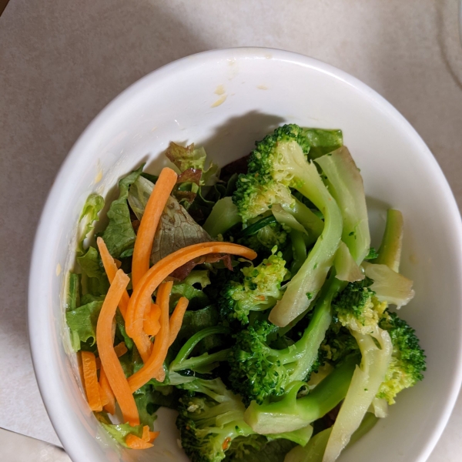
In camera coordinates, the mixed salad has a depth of 23.3 cm.
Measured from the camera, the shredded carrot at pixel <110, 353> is 22.1 cm away.
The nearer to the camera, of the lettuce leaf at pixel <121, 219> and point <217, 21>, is the lettuce leaf at pixel <121, 219>.
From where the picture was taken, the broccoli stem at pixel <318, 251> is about 23.7 cm away.
